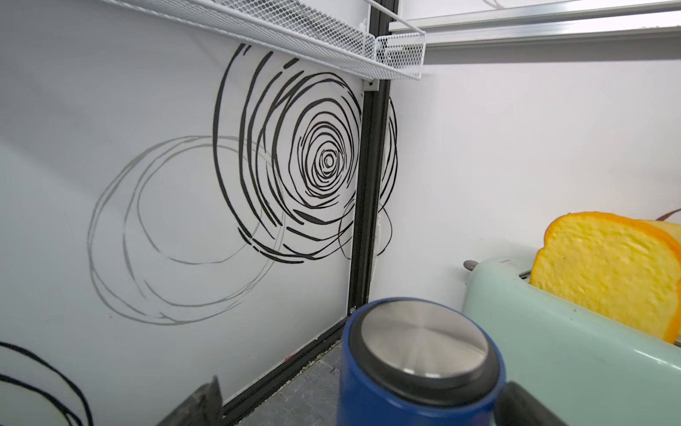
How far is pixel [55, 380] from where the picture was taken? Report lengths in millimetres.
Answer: Maybe 248 millimetres.
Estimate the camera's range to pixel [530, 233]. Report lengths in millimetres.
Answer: Maybe 376 millimetres.
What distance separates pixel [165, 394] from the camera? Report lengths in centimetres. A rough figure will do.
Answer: About 32 centimetres from the camera.
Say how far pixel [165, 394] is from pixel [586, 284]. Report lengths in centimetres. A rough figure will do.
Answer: Roughly 43 centimetres in a straight line.
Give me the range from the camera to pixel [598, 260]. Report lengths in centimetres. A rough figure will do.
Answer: 24 centimetres from the camera.
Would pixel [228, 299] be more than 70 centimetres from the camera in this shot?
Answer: no
